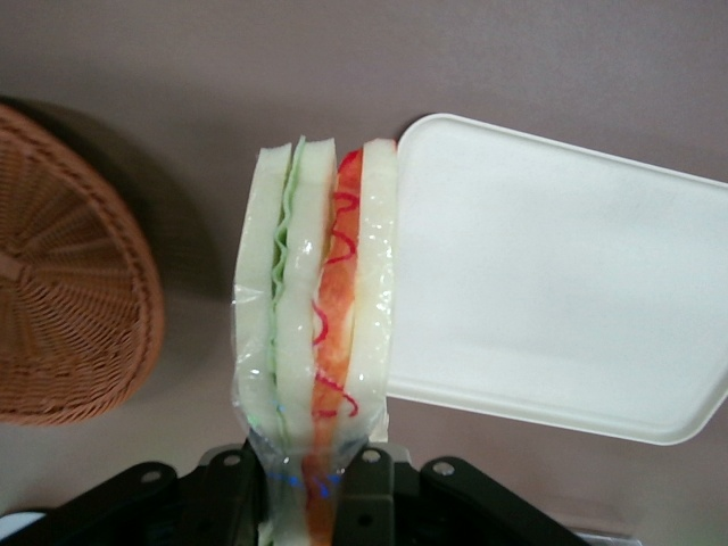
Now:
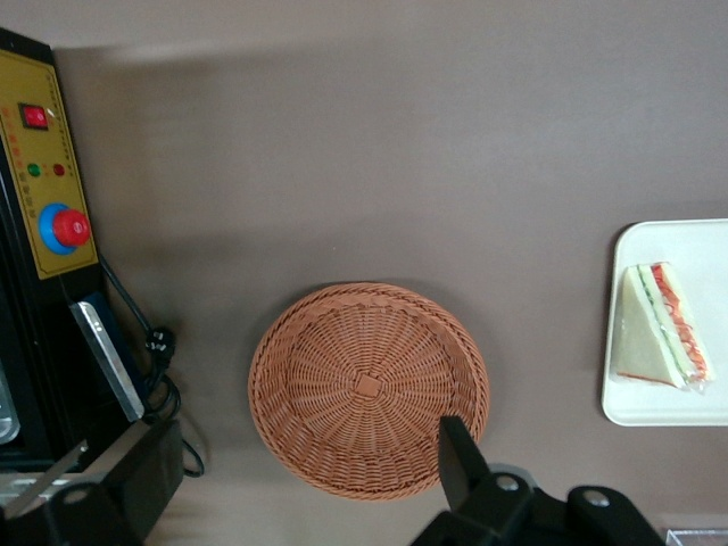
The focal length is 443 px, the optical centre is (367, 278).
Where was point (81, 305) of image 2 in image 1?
out of view
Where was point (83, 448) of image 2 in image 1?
out of view
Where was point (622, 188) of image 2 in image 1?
[425, 44]
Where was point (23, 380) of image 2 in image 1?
out of view
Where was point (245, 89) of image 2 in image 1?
out of view
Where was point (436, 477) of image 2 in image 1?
[90, 407]
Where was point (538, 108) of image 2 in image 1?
out of view
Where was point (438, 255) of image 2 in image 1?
[122, 83]
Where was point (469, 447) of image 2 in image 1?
on the gripper
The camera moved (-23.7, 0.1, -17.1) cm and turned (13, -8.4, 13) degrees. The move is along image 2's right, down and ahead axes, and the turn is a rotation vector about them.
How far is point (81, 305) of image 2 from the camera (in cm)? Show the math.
Match in image 1: out of view, so can't triangulate
Depth by eye: about 48.2 cm
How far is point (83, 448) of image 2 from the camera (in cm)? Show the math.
Match in image 1: out of view, so can't triangulate
Depth by eye: about 50.6 cm
